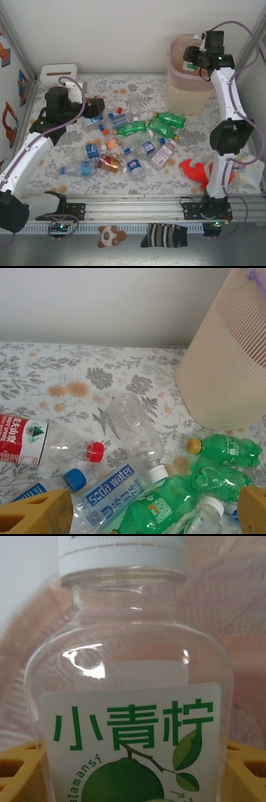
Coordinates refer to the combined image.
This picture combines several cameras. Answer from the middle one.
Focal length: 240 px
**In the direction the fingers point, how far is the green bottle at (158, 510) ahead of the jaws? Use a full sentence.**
To be level with the green bottle at (158, 510), the gripper must still advance 162 millimetres.

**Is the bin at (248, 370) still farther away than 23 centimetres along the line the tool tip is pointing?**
yep

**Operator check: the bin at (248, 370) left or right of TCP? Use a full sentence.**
In the photo, the bin at (248, 370) is found to the right of the gripper.

